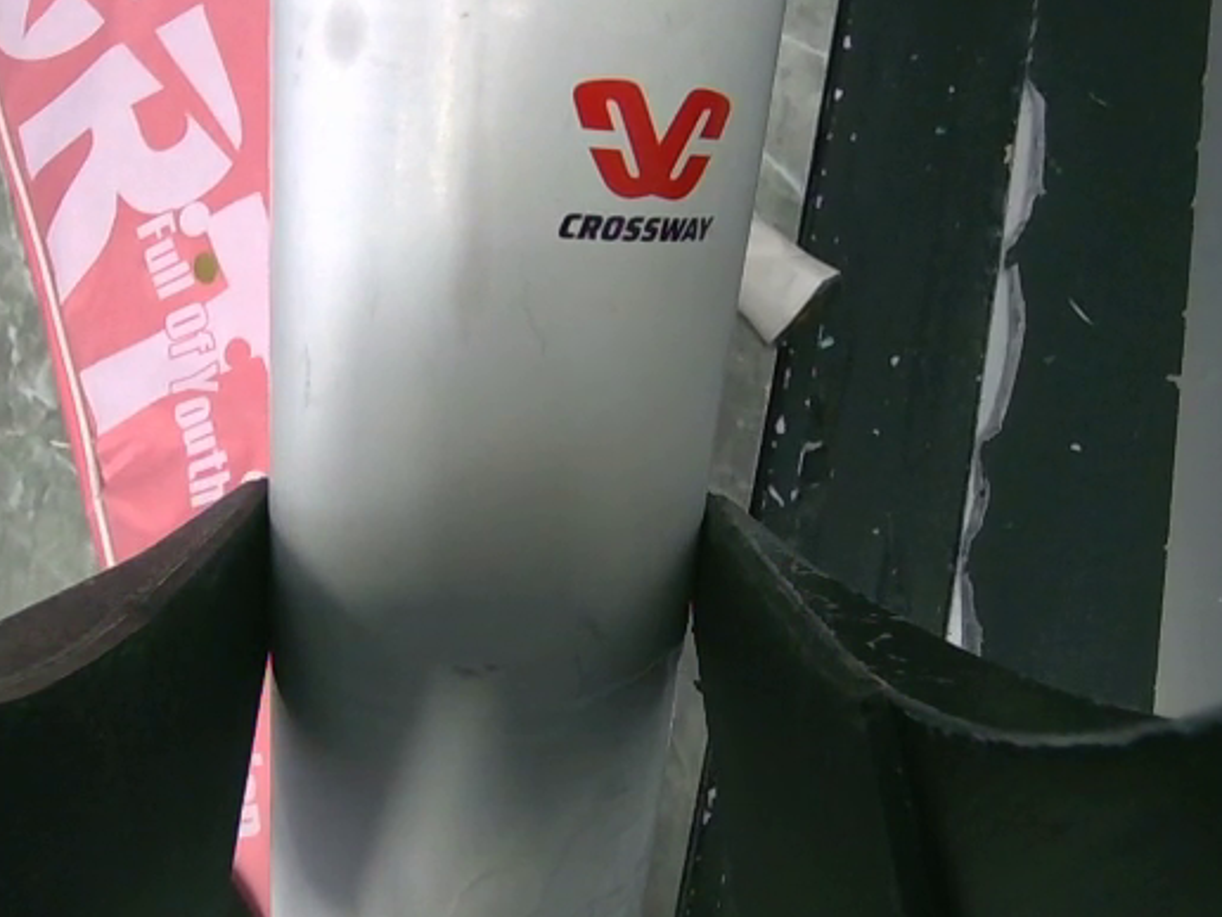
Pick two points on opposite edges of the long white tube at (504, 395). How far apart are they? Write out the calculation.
True span ≈ 5.6 cm
Edge pixels: (273, 395), (718, 395)
Span in the image = 718 - 273 = 445 px
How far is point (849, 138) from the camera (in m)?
0.321
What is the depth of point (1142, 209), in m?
0.290
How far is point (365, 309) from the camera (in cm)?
10.2
